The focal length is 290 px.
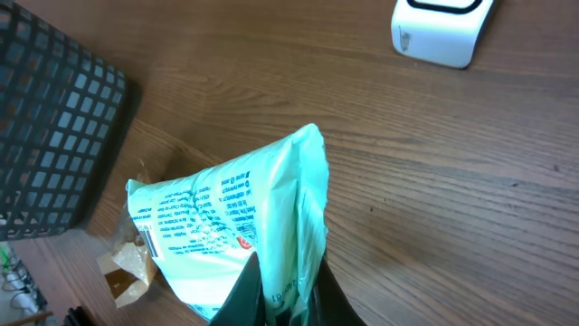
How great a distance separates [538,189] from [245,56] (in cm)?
42.9

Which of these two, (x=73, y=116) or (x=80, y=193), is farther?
(x=80, y=193)

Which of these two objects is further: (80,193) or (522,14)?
(80,193)

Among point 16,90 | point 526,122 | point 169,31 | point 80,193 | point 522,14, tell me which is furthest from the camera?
point 169,31

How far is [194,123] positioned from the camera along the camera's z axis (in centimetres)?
51.5

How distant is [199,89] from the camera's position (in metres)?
0.53

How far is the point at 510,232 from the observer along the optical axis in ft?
0.90

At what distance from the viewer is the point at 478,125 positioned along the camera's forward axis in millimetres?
307

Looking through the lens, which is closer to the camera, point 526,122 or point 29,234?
point 526,122

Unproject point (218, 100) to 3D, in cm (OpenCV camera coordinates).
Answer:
(-11.7, -10.5, 50.1)

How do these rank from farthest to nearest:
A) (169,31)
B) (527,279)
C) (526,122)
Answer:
(169,31), (526,122), (527,279)

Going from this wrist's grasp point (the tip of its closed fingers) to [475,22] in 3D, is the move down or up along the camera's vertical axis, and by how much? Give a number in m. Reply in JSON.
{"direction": "up", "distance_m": 0.166}

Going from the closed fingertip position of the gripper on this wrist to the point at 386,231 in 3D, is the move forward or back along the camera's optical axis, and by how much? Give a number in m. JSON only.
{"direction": "forward", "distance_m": 0.231}

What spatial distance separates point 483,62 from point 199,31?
1.587 feet

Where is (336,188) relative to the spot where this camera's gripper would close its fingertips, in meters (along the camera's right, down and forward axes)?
(0.061, -0.001, 0.271)

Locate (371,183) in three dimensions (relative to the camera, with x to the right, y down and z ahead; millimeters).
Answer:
(100, 26, 346)

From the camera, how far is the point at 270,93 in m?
0.45

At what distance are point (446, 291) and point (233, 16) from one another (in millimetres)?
527

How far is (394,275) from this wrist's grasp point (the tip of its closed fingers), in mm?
261

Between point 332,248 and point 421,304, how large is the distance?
0.11 m

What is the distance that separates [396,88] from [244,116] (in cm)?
22.8

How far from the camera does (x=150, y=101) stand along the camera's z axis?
23.38 inches

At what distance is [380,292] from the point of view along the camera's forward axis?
1.033ft

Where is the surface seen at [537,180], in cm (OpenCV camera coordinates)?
(23.6, 1.8, 27.3)

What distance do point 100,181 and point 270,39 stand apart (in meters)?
0.44

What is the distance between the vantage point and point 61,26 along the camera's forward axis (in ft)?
2.99

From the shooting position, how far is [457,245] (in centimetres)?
29.2
